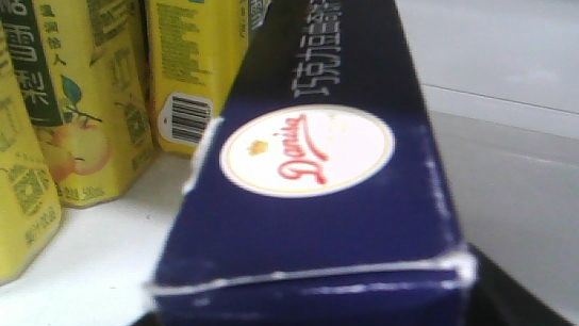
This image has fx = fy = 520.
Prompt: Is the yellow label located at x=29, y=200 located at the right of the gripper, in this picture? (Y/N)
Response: N

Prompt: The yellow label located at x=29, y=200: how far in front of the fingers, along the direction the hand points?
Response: Approx. 0.098 meters.

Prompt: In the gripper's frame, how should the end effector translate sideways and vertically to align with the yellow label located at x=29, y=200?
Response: 0.129 meters to the left, then 0.026 meters down.

